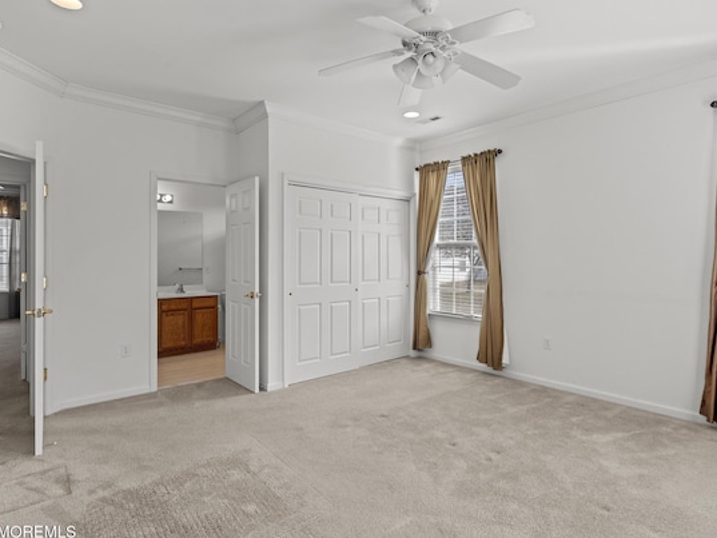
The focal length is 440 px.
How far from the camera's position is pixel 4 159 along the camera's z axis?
14.7 feet

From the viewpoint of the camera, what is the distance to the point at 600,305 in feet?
12.6

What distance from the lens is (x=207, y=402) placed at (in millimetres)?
3852

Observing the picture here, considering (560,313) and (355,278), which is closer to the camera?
(560,313)

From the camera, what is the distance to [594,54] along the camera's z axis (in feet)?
10.2

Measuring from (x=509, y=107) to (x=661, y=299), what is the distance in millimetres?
2203

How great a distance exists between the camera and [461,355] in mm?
5058

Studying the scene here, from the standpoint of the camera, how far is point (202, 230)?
6.53m

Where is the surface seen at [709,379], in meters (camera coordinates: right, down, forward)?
(2.59, 0.82, 3.14)

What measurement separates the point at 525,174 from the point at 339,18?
2.56 metres

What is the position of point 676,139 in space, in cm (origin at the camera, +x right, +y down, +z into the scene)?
(251, -102, 338)

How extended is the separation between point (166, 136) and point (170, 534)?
3480mm

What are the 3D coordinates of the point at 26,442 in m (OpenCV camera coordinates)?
(-2.28, 1.19, 3.04)

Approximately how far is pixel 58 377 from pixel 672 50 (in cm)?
536

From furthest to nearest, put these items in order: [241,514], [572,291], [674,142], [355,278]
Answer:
1. [355,278]
2. [572,291]
3. [674,142]
4. [241,514]

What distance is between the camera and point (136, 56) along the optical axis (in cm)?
320

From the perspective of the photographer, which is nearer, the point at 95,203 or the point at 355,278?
the point at 95,203

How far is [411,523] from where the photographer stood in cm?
207

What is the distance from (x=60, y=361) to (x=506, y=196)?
4403 mm

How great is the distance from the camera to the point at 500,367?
4523 millimetres

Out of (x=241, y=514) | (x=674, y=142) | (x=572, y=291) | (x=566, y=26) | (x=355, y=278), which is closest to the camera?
(x=241, y=514)

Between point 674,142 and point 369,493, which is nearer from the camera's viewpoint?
point 369,493

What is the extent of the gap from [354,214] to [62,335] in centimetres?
296
